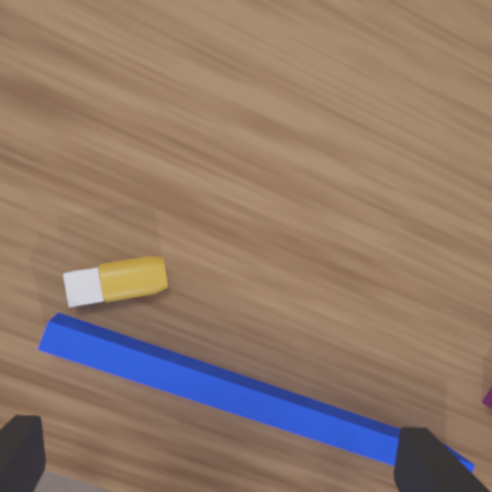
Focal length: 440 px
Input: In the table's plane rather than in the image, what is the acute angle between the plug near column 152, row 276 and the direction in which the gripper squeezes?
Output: About 10°
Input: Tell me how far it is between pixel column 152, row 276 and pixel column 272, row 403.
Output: About 75 mm
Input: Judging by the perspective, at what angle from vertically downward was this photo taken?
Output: About 13°
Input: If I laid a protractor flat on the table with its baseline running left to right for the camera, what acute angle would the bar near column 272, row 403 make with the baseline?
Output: About 21°
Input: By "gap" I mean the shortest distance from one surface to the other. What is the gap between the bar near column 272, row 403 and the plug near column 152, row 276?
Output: About 7 mm
